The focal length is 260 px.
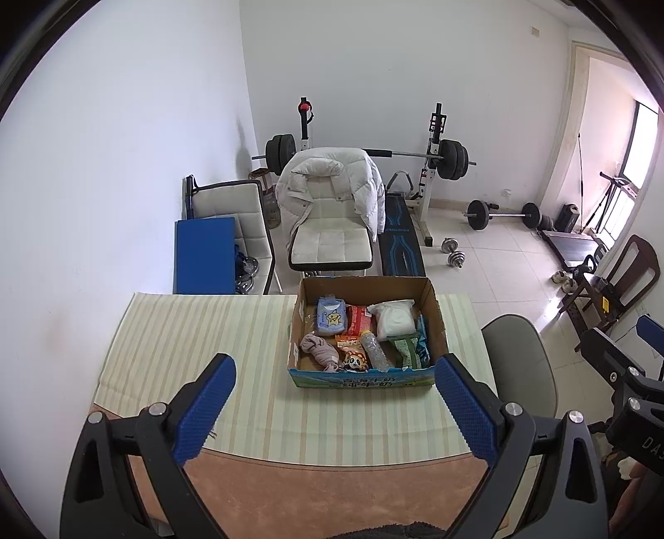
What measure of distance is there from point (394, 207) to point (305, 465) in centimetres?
192.1

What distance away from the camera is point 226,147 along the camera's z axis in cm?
143.2

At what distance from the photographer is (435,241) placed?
202.0cm

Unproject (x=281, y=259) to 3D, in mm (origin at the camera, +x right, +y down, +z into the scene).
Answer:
(-361, -194, 1875)

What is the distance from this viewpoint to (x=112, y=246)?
654mm

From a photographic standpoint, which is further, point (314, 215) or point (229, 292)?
point (314, 215)

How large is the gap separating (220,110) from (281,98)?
2.033ft

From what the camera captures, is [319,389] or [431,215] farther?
[431,215]

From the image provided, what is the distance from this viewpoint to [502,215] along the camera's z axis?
2.198 m

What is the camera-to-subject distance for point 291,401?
549mm

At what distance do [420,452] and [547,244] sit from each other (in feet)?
9.269

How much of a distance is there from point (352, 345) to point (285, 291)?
44.99 inches

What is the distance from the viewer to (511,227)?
7.262 feet

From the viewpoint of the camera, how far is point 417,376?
1.631 feet

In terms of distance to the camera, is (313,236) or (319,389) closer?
(319,389)

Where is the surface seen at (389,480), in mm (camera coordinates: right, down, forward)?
(125, 413, 418)

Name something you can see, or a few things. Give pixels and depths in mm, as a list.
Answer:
- grey chair (519, 365): 491 mm
- blue star pouch (329, 317): 647 mm
- green pack (405, 350): 552 mm
- red packet (359, 319): 640 mm
- white bag (394, 317): 609 mm
- white jacket (360, 182): 1322 mm

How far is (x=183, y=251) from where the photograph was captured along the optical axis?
1064 millimetres
